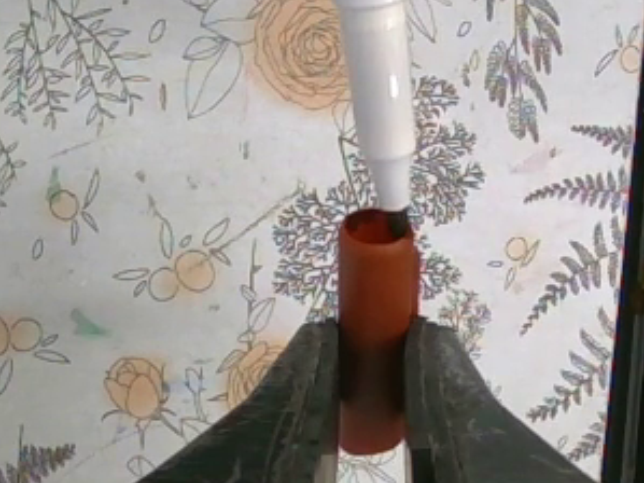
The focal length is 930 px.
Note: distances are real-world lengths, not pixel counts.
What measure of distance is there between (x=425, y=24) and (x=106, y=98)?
0.323ft

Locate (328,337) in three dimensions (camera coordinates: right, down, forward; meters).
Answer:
(0.001, 0.013, 0.129)

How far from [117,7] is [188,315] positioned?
0.092 metres

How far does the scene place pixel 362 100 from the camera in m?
0.121

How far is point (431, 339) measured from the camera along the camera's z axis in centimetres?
12.7

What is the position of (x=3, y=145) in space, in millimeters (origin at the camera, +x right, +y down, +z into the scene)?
(-90, -27, 270)

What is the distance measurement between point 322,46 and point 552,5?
0.251 feet

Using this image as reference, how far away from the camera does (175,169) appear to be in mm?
278

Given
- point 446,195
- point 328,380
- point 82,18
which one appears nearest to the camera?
point 328,380

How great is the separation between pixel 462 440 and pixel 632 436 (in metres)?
0.242

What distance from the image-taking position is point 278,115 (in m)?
0.281

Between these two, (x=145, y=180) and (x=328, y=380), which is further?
(x=145, y=180)

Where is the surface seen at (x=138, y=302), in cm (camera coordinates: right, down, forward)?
(-5.4, 1.8, 28.0)

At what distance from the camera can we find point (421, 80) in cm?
28.7

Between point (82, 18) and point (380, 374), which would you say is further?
point (82, 18)

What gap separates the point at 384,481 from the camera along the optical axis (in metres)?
0.298

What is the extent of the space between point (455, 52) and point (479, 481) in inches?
8.82

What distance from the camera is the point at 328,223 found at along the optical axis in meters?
0.287

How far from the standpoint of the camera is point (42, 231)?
27.4 cm

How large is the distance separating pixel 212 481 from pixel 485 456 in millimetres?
26

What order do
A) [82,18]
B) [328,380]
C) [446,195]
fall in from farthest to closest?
[446,195], [82,18], [328,380]

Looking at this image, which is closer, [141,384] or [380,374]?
[380,374]

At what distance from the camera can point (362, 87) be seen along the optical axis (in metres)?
0.119
